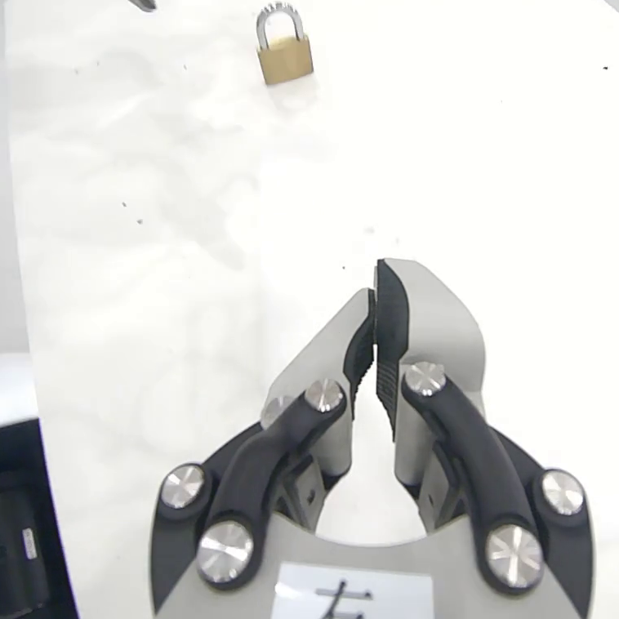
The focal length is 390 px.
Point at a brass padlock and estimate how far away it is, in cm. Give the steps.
Pixel: (284, 59)
Endpoints: (259, 47), (307, 35)
Apparent span = sqrt((307 - 259)**2 + (47 - 35)**2) = 49 px
Physical span ~ 4.2 cm
Distance from the camera = focal length * physical span / apparent span = 390 * 4.2 / 49 = 33.4 cm
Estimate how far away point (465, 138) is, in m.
0.308
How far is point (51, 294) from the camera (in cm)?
26.3
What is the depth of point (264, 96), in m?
0.334
